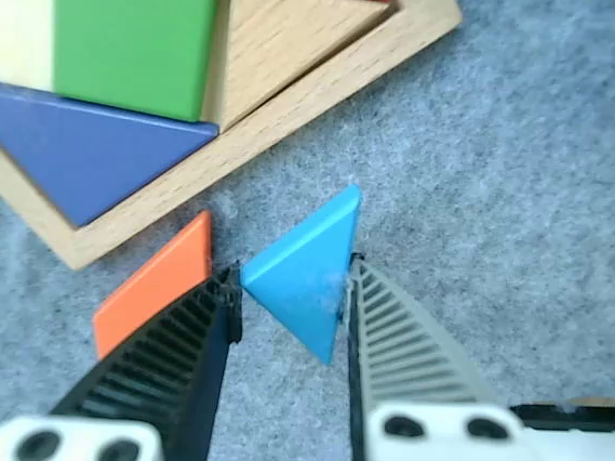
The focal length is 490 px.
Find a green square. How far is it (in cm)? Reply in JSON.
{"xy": [134, 11], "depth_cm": 10.9}
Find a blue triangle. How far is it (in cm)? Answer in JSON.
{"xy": [89, 154], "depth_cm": 12.4}
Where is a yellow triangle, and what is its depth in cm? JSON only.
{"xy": [285, 29], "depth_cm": 11.1}
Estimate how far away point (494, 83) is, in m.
0.12
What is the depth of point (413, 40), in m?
0.11
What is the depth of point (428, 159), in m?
0.13
